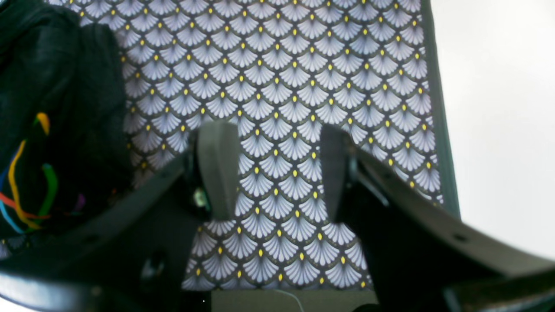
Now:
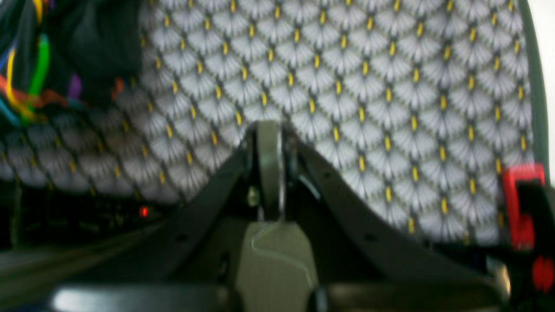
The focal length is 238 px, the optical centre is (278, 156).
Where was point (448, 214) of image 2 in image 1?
hidden
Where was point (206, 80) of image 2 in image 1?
hidden
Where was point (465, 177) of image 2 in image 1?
hidden
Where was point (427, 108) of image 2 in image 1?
hidden
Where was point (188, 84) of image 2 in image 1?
hidden
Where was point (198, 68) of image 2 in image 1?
hidden
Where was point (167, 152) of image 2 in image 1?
hidden
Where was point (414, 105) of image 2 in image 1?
hidden
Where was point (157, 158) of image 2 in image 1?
hidden
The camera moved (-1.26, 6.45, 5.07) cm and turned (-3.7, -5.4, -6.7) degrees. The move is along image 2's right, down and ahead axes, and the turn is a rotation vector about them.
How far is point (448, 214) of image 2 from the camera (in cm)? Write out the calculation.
In image 1: hidden, so can't triangulate
Depth by eye ≈ 17.1 cm
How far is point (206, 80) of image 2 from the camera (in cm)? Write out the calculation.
In image 1: hidden, so can't triangulate
Depth by eye ≈ 19.5 cm
